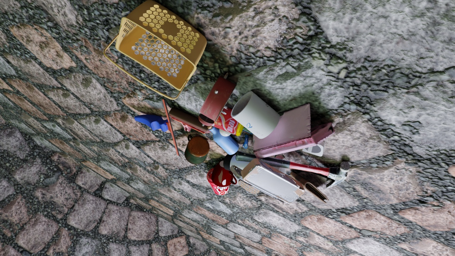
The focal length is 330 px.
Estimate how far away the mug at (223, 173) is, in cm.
126.9
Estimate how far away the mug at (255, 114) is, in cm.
86.3
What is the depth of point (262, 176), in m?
0.96
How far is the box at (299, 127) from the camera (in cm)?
86.9
